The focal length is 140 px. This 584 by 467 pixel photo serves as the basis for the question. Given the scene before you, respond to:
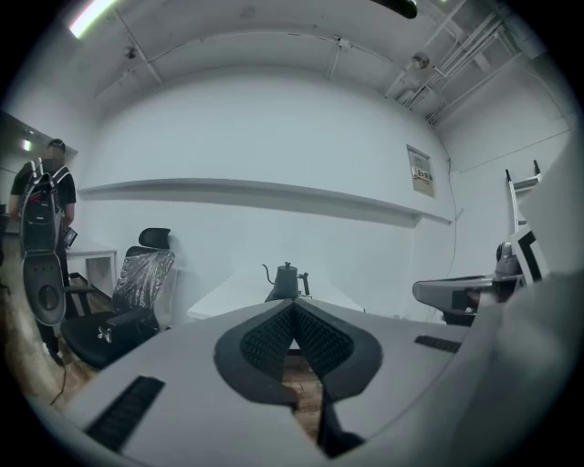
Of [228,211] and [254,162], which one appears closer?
[254,162]

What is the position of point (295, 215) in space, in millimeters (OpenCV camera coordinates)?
(28, -144, 1087)

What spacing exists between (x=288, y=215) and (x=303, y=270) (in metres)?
0.453

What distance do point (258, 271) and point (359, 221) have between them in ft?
3.112

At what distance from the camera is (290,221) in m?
1.081

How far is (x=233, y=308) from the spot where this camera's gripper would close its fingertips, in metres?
0.575

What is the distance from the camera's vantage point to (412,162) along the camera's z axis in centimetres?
106.7

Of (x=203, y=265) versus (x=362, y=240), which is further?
(x=362, y=240)

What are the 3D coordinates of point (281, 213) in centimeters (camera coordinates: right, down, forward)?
(-8.0, -15.7, 107.6)

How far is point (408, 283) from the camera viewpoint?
1186 millimetres

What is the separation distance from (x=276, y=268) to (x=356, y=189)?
0.878 metres

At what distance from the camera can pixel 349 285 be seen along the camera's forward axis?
111.5cm

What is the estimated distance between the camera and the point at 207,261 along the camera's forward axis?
1.006 metres

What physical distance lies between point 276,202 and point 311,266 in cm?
58.3

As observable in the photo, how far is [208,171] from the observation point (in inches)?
34.26

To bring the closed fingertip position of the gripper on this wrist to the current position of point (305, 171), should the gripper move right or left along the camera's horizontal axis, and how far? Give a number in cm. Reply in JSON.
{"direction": "right", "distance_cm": 9.0}

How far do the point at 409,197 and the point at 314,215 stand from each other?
93.4cm

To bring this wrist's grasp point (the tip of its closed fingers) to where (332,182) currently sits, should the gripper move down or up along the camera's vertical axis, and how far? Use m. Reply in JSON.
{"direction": "up", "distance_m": 0.428}

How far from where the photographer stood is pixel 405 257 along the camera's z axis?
3.895 ft

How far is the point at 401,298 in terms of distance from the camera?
46.15 inches

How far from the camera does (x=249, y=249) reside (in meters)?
1.044

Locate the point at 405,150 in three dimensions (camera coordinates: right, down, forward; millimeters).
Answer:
(1185, -864, 1063)

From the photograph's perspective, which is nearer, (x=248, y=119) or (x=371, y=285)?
(x=248, y=119)

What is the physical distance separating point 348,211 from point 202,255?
50.36 inches

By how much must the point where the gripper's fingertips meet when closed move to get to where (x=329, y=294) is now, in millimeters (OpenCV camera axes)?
(240, 341, 727)
